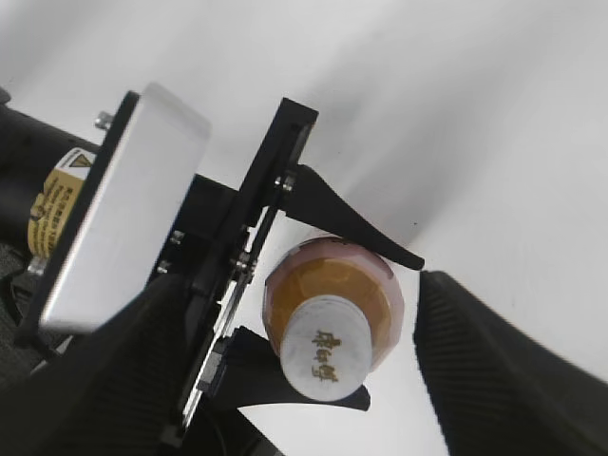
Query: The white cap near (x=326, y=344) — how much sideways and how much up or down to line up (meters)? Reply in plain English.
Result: Move 0.008 meters to the right and 0.025 meters down.
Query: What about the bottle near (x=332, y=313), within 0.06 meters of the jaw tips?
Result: Yes.
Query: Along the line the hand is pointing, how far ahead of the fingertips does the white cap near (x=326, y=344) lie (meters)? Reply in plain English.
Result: I'd say 0.015 meters.
